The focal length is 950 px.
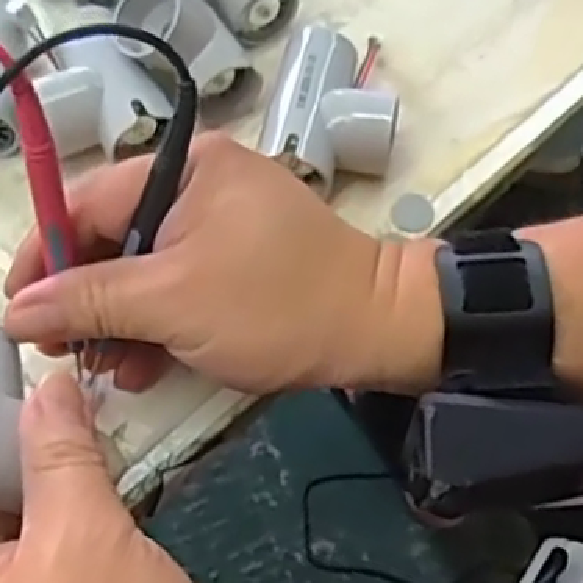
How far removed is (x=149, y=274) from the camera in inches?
11.90

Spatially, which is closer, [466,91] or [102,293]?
[102,293]

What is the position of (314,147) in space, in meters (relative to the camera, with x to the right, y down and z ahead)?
(0.009, -0.058, 0.379)

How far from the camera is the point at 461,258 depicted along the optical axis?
311 mm

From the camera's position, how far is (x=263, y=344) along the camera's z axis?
0.299m

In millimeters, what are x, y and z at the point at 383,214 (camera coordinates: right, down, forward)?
(39, -33, 403)

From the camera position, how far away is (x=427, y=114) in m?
0.427

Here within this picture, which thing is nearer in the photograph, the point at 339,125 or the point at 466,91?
the point at 339,125

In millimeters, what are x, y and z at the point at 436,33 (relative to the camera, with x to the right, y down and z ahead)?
(70, -125, 452)

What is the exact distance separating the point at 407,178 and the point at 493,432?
5.78 inches

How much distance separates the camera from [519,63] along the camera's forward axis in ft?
1.449

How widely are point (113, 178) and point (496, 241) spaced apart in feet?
0.427

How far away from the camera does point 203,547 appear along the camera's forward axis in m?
1.086

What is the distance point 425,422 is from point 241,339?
2.46 inches

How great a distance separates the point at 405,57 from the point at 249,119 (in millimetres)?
81

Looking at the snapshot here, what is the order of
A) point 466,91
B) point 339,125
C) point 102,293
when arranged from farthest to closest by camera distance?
point 466,91 > point 339,125 > point 102,293

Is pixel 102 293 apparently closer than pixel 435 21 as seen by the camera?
Yes

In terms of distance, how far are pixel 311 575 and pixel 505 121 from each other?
751 mm

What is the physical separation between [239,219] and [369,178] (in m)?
0.117

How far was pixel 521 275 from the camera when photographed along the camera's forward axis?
305 mm

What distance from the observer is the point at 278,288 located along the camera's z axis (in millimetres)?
295

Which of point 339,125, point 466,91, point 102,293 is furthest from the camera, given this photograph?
point 466,91

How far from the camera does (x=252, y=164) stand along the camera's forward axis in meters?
0.316
